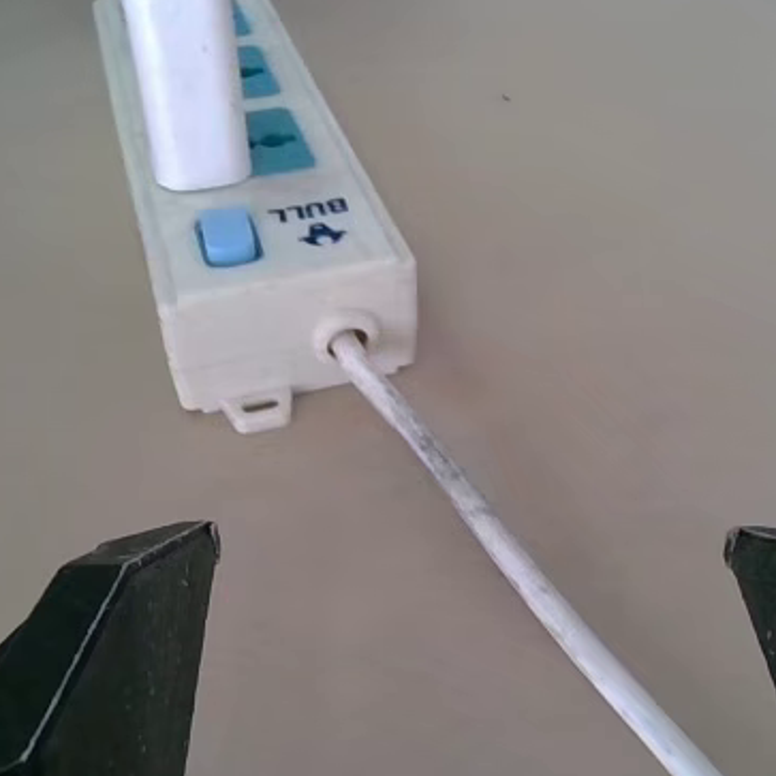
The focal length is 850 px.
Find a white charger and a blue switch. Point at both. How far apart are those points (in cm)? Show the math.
White charger: at (180, 73), depth ≈ 18.6 cm
Blue switch: at (225, 234), depth ≈ 19.3 cm
Gap across the image ≈ 3.5 cm
Depth gap = 19.3 - 18.6 = 0.7 cm
Distance = √(gap across the image² + depth gap²) = √(3.5² + 0.7²) = 3.6 cm
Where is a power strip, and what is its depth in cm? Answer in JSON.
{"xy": [259, 274], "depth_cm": 19.0}
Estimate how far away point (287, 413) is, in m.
0.216
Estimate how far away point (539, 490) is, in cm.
20.5
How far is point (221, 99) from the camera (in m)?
0.194
